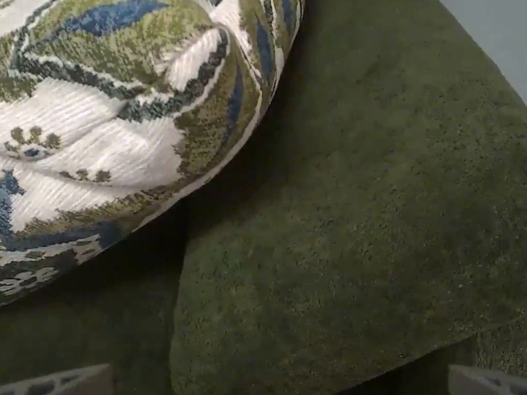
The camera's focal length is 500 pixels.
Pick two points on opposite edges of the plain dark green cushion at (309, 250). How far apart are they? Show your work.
Real size ≈ 28.6 cm
Opposite edges: (171, 369), (506, 81)
Size in pixels = √((506 - 171)² + (369 - 81)²) = 442 px
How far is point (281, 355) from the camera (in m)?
0.300
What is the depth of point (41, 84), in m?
0.235
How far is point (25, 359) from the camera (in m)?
0.414
